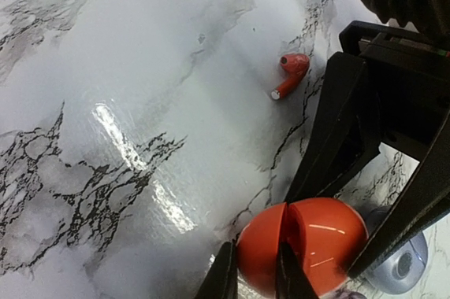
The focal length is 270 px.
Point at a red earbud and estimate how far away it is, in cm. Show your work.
Position in the image: (295, 64)
Endpoints: (286, 95), (297, 54)
Apparent size = √((297 − 286)² + (95 − 54)²) = 42 px
Physical size ≈ 2.4 cm
Depth = focal length × physical size ÷ apparent size = 270 × 2.4 ÷ 42 = 15.4 cm
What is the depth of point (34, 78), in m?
0.093
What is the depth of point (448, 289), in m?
0.174
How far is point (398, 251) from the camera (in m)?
0.119
